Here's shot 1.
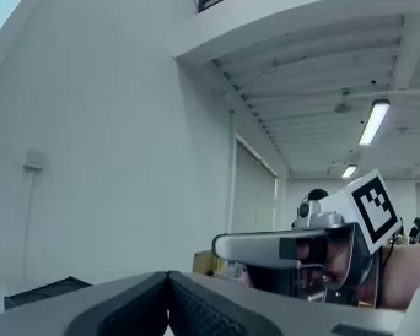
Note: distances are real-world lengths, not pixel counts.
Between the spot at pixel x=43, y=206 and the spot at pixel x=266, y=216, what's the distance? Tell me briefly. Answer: 441.7 cm
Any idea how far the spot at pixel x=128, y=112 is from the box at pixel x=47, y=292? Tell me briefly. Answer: Looks like 102.5 cm.
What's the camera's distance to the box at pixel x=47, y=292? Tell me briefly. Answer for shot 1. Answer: 31.8 cm or so.
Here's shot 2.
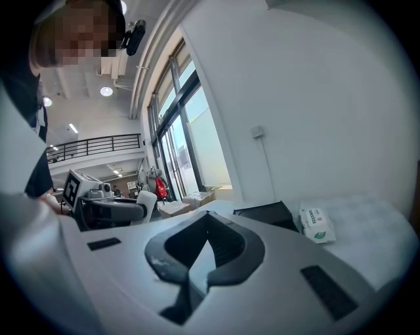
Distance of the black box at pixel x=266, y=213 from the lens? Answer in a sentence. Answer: It's about 37.3 cm away.
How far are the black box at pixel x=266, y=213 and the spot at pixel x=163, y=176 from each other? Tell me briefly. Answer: 312.2 cm
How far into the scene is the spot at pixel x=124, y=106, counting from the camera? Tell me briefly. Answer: Roughly 363.5 cm.
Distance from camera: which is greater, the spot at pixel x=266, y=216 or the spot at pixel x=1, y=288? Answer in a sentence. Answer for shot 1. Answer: The spot at pixel x=266, y=216 is deeper.
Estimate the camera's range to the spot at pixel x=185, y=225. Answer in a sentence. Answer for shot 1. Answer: The spot at pixel x=185, y=225 sits about 147.5 cm away.
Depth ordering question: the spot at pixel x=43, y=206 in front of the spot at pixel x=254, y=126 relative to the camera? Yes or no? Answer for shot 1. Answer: yes
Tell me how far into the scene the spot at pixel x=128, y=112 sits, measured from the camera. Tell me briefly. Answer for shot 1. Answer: 105.5 cm.
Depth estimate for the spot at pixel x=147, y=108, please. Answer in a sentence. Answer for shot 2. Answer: It's 381.6 cm away.
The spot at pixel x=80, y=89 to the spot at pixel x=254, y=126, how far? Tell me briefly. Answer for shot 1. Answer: Around 249.1 cm, point to point.
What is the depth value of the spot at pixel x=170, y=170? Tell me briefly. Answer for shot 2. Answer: Estimated at 273.4 cm.
